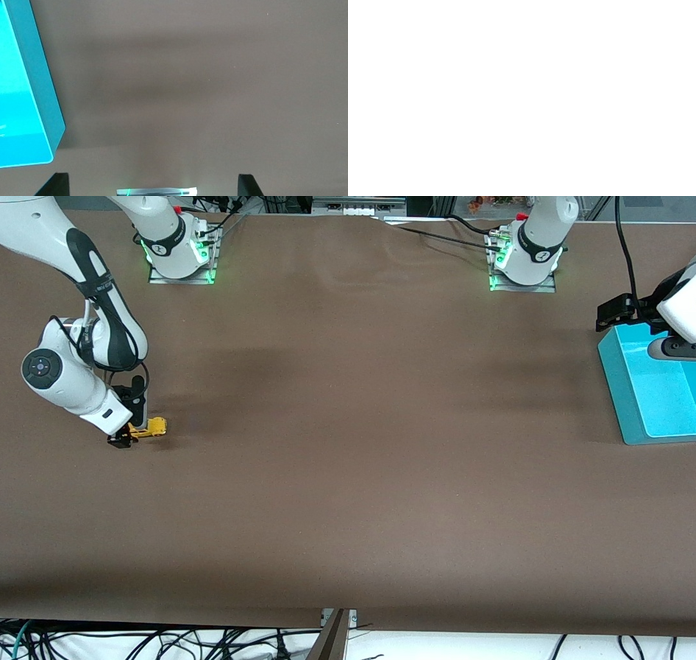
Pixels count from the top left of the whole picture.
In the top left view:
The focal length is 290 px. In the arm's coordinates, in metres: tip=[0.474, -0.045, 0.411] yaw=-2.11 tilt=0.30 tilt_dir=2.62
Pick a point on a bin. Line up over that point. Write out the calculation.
Bin: at (45, 106)
Spot straight below the gripper: (165, 23)
Error right in the picture ≈ -0.227 m
Error up in the picture ≈ -0.136 m
Picture right, in the arm's axes = (cos(yaw), sin(yaw)) = (cos(-2.11), sin(-2.11)) = (-0.513, -0.858)
Picture up, in the arm's axes = (-sin(yaw), cos(yaw)) = (0.858, -0.513)
Move = error right × picture right + error up × picture up = -0.227 × (-0.513, -0.858) + (-0.136) × (0.858, -0.513) = (0.000, 0.265) m
Target = tip + move = (0.474, -0.045) + (0.000, 0.265) = (0.474, 0.220) m
Distance to move = √(0.000² + 0.265²) = 0.265 m
Lined up to begin with (within 0.02 m)? 0.265 ≥ 0.02, so no
